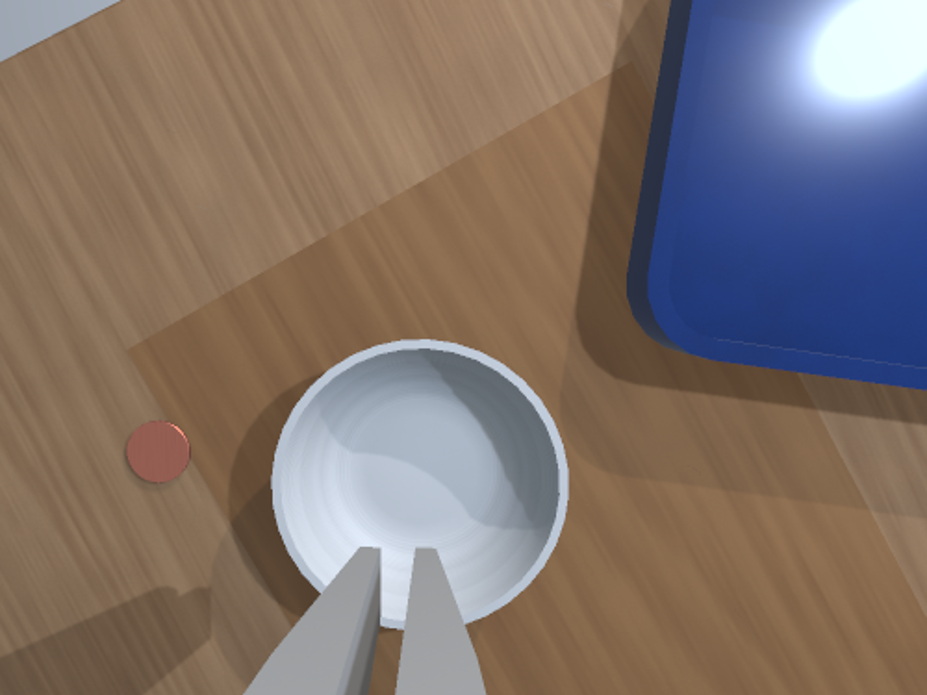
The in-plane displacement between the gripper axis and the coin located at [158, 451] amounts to 9 cm to the left and 1 cm up.
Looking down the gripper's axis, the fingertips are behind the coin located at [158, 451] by 9 cm.
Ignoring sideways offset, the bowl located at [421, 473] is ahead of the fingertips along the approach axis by 9 cm.
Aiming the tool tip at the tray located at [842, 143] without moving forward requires 15 cm to the right and 12 cm up.
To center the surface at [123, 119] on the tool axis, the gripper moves 10 cm to the left and 13 cm up.
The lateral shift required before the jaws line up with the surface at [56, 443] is 13 cm to the left.
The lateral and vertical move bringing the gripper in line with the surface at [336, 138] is 3 cm to the left and 12 cm up.
